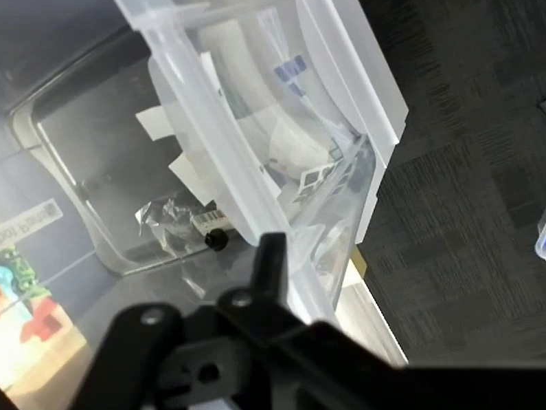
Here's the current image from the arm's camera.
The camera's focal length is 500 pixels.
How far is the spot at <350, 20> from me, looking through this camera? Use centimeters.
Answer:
Approximately 105 centimeters.
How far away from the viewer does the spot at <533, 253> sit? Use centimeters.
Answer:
About 143 centimeters.
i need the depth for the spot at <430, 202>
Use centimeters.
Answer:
Depth: 147 centimeters.
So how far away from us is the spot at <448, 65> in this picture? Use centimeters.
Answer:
I'd say 130 centimeters.
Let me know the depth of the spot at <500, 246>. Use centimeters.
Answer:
145 centimeters.
